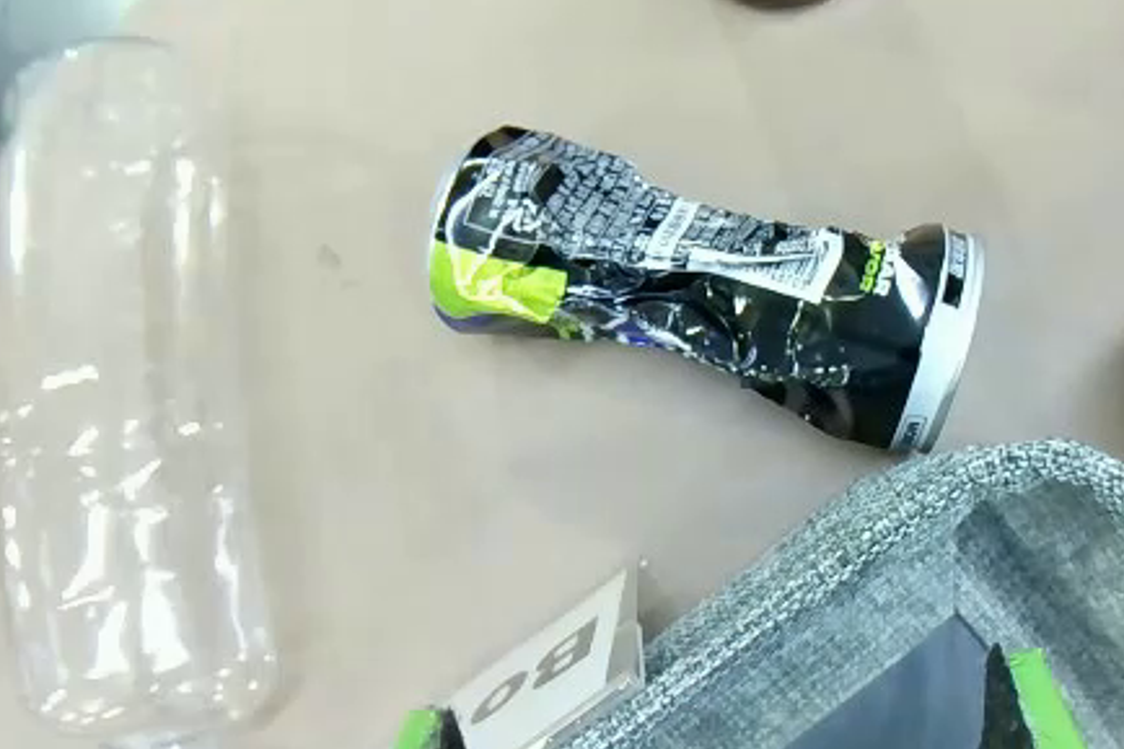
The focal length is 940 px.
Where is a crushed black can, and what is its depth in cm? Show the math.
Location: (703, 288)
Edge pixels: (433, 225), (968, 352)
Apparent size = sqrt((968 - 433)^2 + (352 - 225)^2) = 550 px
Physical size: about 12.4 cm
Depth = focal length * physical size / apparent size = 940 * 12.4 / 550 = 21.2 cm
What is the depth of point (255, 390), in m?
0.27
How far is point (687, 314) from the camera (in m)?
0.21
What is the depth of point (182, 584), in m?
0.24
